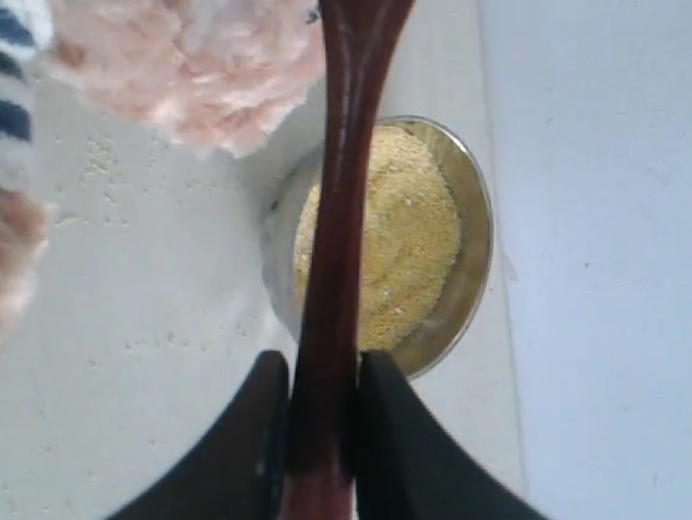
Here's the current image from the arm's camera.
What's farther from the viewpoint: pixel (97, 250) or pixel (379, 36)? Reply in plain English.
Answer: Between pixel (97, 250) and pixel (379, 36), the object deeper in the scene is pixel (97, 250).
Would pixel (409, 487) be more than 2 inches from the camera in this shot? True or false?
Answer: true
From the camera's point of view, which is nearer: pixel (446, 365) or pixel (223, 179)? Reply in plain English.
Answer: In this photo, of pixel (446, 365) and pixel (223, 179), the one closer to the camera is pixel (223, 179).
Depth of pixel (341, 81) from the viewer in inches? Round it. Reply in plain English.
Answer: Along the camera's viewing axis, pixel (341, 81) is 4 inches out.
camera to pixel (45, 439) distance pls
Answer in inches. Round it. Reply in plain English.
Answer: Pixel (45, 439) appears at a camera distance of 11 inches.
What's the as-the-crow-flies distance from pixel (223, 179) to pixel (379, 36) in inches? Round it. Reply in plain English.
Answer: The real-world distance between pixel (223, 179) and pixel (379, 36) is approximately 9 inches.
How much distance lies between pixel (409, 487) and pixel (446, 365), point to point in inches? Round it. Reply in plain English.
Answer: Between pixel (409, 487) and pixel (446, 365), the distance is 15 inches.
